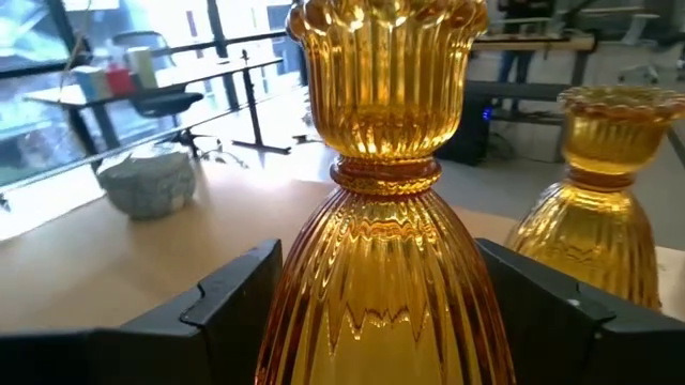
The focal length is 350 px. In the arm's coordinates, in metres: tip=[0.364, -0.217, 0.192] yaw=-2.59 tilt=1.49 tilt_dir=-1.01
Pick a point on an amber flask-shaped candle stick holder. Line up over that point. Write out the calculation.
Amber flask-shaped candle stick holder: pixel (583, 231)
Spot straight below the gripper: (395, 379)
Gap right in the image ~ 0.082 m
Gap up in the image ~ 0.027 m
Image right, in the arm's axes = (cos(yaw), sin(yaw)) = (cos(-2.59), sin(-2.59)) = (-0.852, -0.524)
Image up, in the arm's axes = (-sin(yaw), cos(yaw)) = (0.524, -0.852)
Move = gap right * image right + gap up * image up = 0.082 * (-0.852, -0.524) + 0.027 * (0.524, -0.852) = (-0.056, -0.066) m
New position = tip + move = (0.364, -0.217) + (-0.056, -0.066) = (0.308, -0.283) m
Distance to move = sqrt((-0.056)**2 + (-0.066)**2) = 0.087 m
Lined up to begin with (within 0.02 m)? 0.087 >= 0.02, so no
